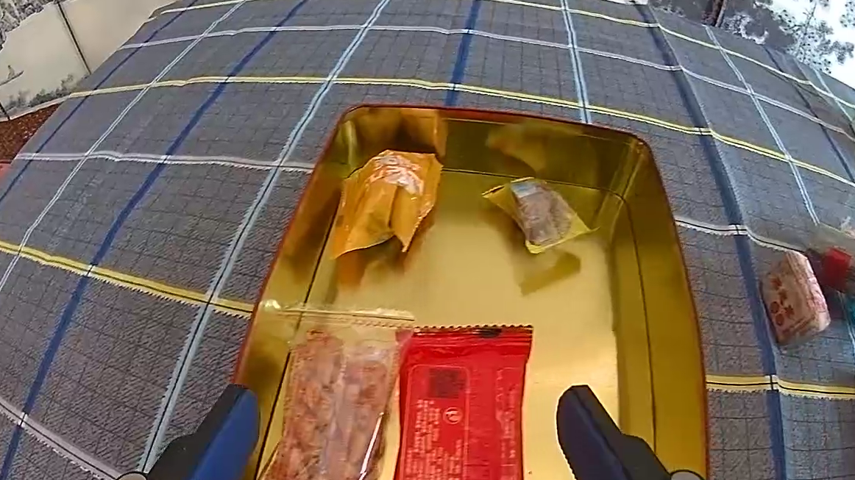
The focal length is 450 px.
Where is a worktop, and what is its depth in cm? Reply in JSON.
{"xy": [118, 213], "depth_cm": 27.7}
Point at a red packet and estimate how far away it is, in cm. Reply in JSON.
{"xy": [460, 448], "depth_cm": 16.9}
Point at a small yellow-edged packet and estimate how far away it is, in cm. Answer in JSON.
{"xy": [541, 213], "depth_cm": 22.7}
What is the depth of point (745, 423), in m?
0.175
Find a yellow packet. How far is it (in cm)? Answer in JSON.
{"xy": [386, 202], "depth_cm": 22.1}
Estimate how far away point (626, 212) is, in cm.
25.2
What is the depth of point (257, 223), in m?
0.263
